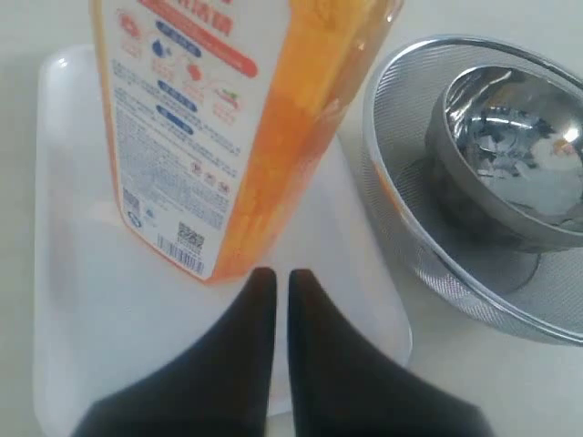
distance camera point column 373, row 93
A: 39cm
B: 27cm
B: 27cm
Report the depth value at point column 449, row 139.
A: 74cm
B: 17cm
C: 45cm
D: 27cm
D: 27cm
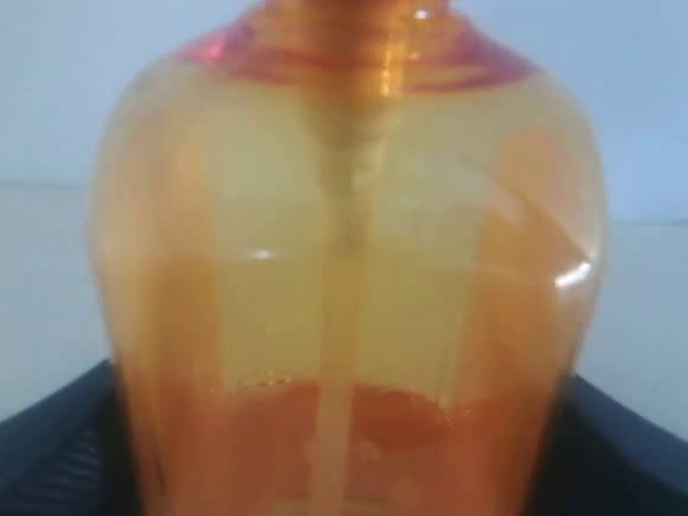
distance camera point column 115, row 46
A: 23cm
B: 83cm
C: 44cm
C: 44cm
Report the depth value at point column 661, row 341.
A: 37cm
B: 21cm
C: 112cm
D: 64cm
A: 37cm
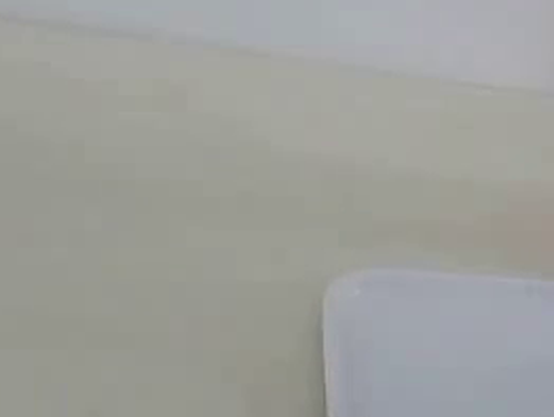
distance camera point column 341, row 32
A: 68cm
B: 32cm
A: 68cm
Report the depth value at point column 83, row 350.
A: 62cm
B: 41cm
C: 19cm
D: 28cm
B: 41cm
